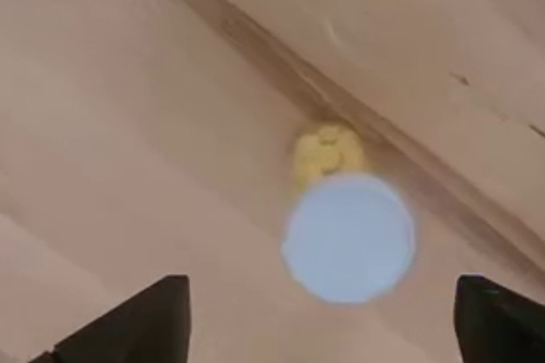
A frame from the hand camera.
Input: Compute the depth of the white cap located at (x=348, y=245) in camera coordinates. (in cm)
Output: It's about 11.7 cm away.
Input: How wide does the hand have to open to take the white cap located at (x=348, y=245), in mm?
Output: Just about 26 mm.
